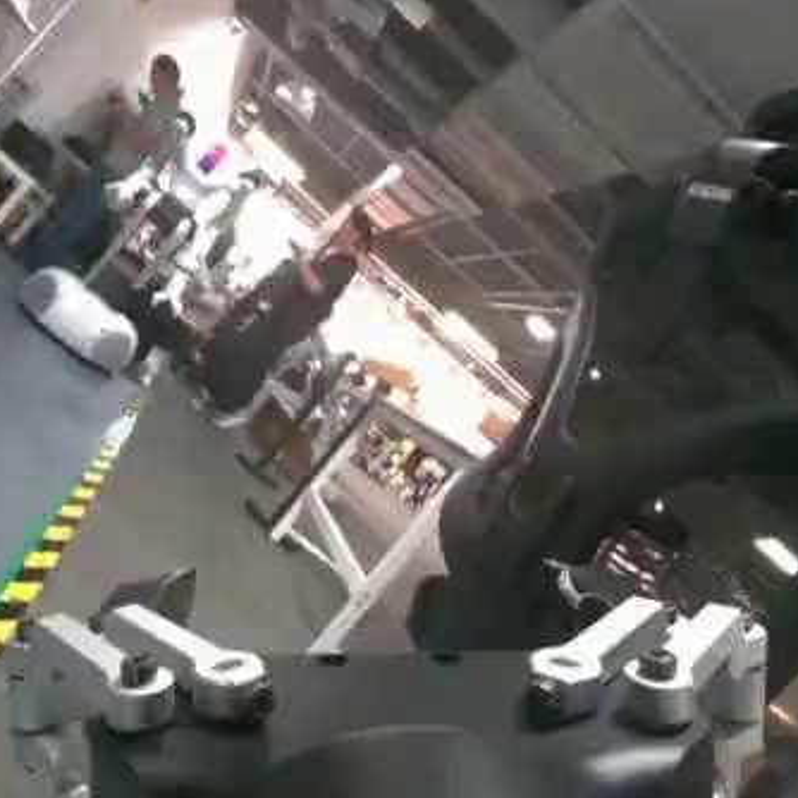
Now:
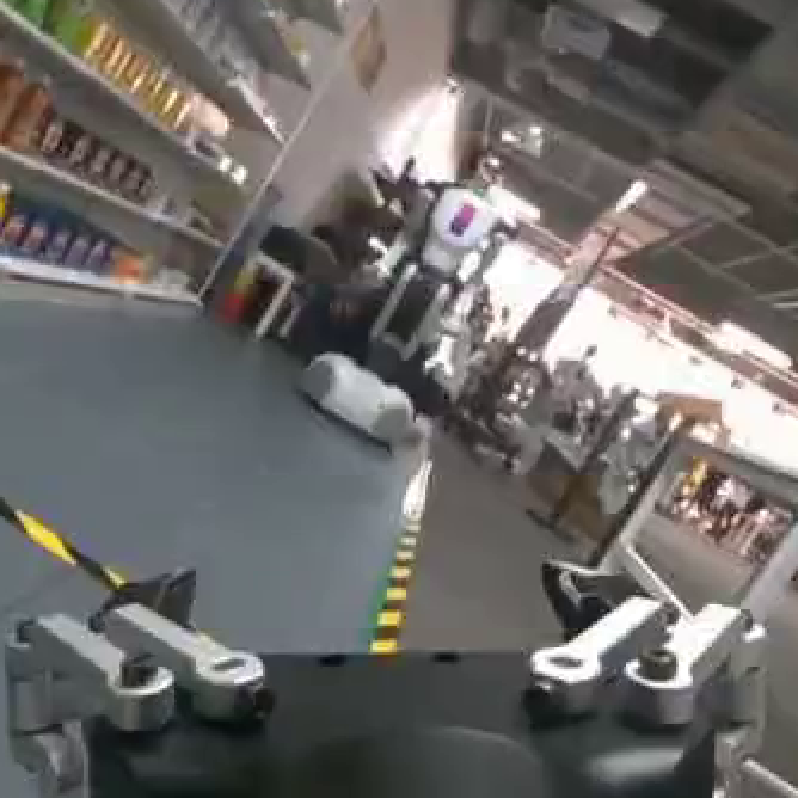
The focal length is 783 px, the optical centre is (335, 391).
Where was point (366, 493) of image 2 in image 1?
[68, 420]
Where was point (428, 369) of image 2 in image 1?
[157, 302]
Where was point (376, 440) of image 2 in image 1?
[93, 366]
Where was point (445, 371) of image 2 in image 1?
[173, 307]
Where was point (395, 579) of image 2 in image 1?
[74, 500]
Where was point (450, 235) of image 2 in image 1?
[197, 170]
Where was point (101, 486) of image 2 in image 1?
out of view
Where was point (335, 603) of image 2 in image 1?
out of view
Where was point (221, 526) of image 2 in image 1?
out of view
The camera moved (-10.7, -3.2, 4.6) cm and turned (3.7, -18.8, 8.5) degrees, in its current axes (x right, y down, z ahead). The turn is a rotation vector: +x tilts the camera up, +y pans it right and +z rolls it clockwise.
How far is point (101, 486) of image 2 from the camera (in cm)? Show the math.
Match in image 1: out of view, so can't triangulate
Depth ~ 167.2 cm
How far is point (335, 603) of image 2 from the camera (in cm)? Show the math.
Match in image 1: out of view, so can't triangulate
Depth ~ 184.9 cm
